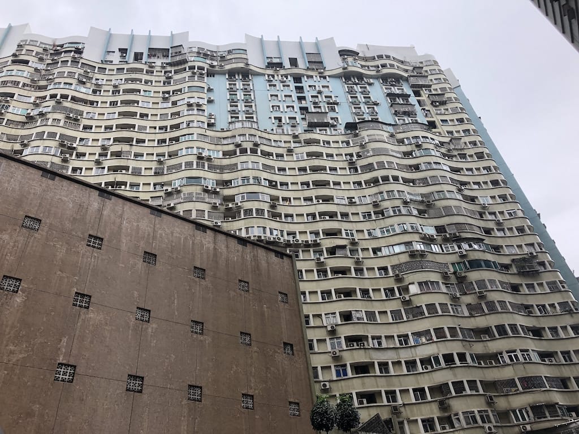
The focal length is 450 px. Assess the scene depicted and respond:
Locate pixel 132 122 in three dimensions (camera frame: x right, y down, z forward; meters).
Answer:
(-17.94, -10.76, 51.44)

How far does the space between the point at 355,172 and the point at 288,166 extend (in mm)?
7403

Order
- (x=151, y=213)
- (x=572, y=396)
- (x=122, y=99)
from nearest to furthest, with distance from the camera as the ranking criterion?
(x=151, y=213)
(x=572, y=396)
(x=122, y=99)

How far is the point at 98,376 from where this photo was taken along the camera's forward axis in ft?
61.3

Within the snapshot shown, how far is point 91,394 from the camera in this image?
18.1m

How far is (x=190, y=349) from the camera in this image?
72.7 feet

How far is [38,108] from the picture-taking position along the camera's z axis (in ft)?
164

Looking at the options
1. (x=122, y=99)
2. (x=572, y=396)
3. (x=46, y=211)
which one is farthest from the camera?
(x=122, y=99)

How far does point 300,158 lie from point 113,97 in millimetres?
24220

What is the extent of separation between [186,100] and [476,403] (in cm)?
4384

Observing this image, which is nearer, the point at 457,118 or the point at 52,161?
the point at 52,161

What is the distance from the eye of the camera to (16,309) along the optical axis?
18.0 m

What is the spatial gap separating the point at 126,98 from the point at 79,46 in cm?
1412

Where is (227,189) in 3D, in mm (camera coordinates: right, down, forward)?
(-6168, -2788, 44812)

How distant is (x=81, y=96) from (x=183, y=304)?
39798 mm

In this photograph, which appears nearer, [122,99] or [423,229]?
[423,229]

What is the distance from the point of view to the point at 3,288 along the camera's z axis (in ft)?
59.8

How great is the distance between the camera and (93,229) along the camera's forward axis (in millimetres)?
22312

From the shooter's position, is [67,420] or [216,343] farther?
[216,343]

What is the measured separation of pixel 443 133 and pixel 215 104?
28.8 meters

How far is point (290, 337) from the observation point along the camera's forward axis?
26781mm

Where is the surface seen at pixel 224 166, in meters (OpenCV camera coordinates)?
(-6.86, -5.36, 47.66)

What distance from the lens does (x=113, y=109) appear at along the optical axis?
52625 millimetres
